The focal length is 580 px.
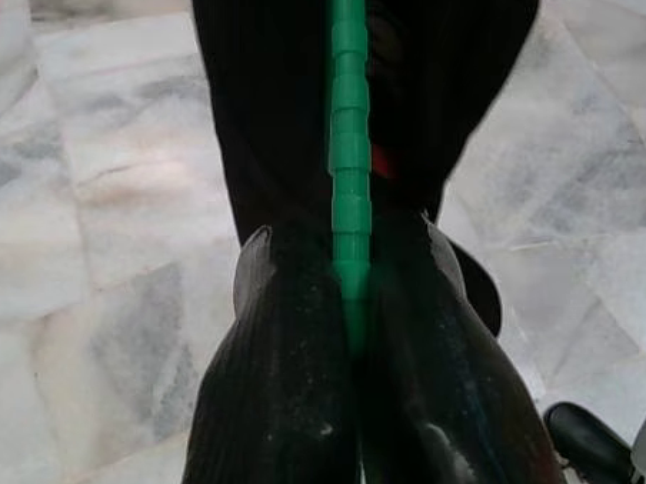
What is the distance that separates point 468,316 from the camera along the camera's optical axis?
0.066 metres

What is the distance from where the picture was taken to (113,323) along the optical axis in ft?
2.801

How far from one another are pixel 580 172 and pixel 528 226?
5.29 inches

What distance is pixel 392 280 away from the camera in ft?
0.232

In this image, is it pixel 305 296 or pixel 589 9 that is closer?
pixel 305 296

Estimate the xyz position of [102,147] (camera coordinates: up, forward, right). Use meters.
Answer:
(0.162, 0.967, -0.379)

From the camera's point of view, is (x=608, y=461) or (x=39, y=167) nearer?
(x=608, y=461)

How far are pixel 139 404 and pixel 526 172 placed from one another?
0.683 meters

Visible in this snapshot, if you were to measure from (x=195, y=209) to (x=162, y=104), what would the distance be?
0.218 metres

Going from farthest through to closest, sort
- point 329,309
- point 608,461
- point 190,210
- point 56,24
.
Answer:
point 56,24, point 190,210, point 608,461, point 329,309

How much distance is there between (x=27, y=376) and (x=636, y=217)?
36.79 inches

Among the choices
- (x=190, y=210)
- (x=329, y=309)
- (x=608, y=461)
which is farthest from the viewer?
(x=190, y=210)

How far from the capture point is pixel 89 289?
875mm

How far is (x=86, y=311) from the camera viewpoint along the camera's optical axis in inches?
33.95

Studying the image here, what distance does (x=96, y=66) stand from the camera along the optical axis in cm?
103.1

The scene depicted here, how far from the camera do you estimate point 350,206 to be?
82 millimetres

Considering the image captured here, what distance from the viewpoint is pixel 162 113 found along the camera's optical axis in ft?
3.228

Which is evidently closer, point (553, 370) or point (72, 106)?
point (553, 370)

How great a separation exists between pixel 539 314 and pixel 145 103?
729mm

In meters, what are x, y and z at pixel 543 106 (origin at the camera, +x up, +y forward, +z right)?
(0.229, 0.968, 0.371)

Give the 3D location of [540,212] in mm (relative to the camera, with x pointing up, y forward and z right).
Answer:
(47, 894, 334)

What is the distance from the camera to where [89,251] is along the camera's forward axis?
2.944ft

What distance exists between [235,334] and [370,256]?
22 millimetres
